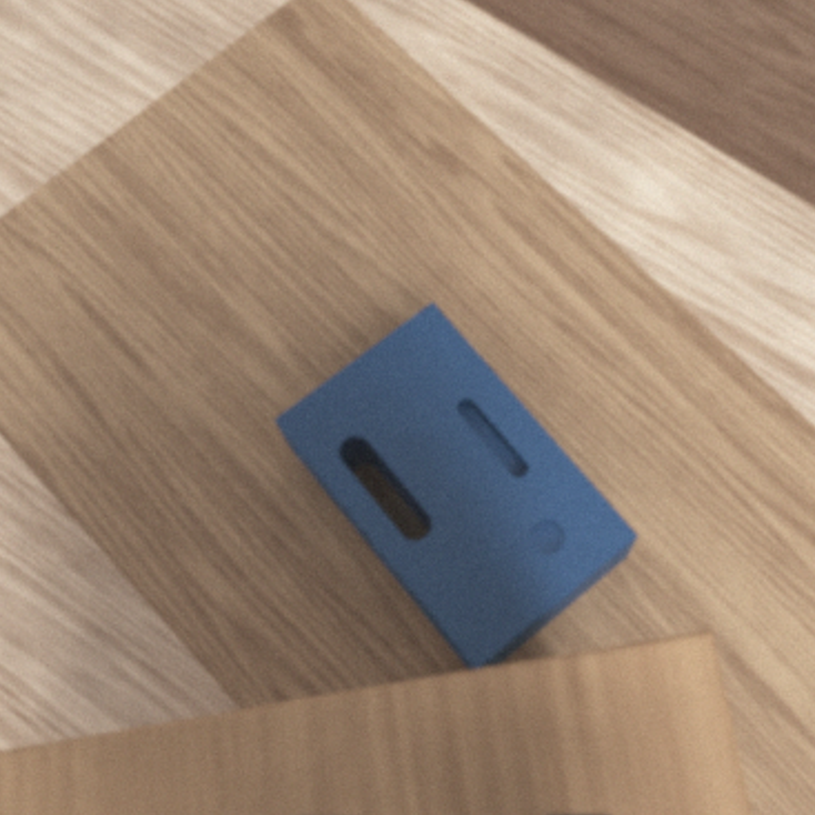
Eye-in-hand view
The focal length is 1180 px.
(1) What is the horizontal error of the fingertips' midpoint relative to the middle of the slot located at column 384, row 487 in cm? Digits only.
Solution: 11
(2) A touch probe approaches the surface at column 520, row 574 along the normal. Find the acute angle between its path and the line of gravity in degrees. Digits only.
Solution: 0
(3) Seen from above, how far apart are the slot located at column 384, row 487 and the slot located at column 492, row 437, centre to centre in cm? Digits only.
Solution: 4
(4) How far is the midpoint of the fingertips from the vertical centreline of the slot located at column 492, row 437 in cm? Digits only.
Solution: 13
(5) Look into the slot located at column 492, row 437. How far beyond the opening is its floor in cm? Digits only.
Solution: 1
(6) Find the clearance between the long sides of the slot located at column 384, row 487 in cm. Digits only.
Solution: 1
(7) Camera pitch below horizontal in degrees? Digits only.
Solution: 71
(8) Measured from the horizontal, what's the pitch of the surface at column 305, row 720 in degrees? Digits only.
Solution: 0
